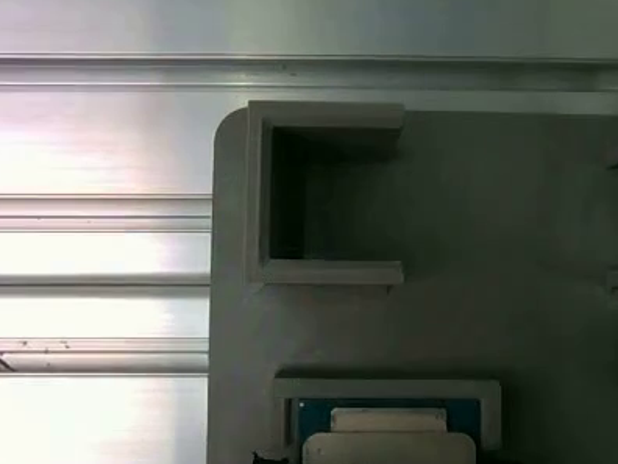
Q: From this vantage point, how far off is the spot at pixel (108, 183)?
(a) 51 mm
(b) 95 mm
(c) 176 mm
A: (c) 176 mm
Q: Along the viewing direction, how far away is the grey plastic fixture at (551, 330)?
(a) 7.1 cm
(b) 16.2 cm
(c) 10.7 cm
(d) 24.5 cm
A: (b) 16.2 cm
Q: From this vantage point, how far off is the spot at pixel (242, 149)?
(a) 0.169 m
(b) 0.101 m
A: (a) 0.169 m
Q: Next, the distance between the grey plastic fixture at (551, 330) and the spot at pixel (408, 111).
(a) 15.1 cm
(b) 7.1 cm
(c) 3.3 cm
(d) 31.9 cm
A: (b) 7.1 cm
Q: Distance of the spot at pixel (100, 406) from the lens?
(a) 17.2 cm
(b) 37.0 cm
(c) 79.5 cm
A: (a) 17.2 cm
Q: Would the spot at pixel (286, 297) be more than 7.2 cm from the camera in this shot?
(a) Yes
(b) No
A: (a) Yes
